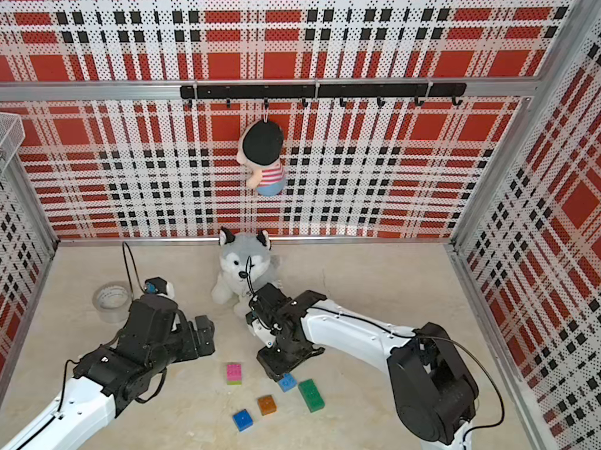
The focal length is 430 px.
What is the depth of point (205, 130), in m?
1.018
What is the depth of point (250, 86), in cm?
90.2
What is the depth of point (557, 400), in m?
0.907
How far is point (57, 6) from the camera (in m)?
0.805
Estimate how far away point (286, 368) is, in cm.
85.2
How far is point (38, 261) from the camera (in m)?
1.240
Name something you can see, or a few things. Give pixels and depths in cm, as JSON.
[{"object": "orange square lego brick", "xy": [266, 404], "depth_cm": 91.2}, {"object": "pink green lego stack", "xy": [235, 374], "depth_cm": 94.1}, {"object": "green long lego brick", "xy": [309, 392], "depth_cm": 93.0}, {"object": "black hook rail", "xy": [341, 92], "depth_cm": 89.8}, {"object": "dark blue square lego brick", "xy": [242, 419], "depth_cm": 88.6}, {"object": "hanging boy doll", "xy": [261, 148], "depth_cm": 94.9}]
